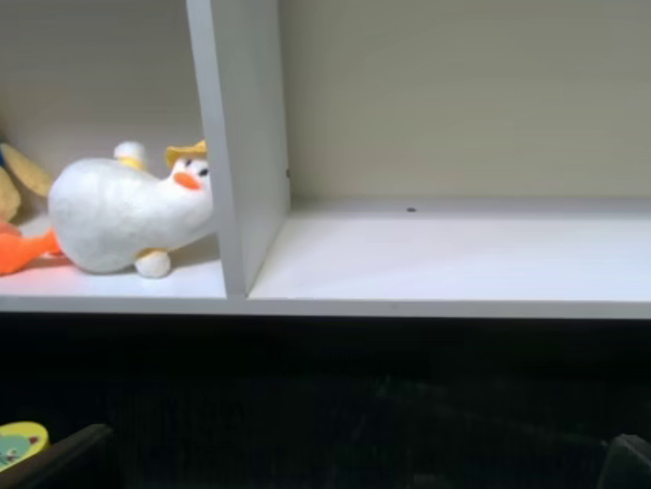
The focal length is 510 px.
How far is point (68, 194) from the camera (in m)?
0.327
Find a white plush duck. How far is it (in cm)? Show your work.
Location: (126, 215)
Edges: (95, 160), (95, 271)
Size in the image = 271 − 160 = 111 px
Actual size ≈ 7.5 cm
Depth = focal length × actual size / size in the image = 510 × 7.5 / 111 = 34.5 cm
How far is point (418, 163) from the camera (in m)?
0.458
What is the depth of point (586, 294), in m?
0.316
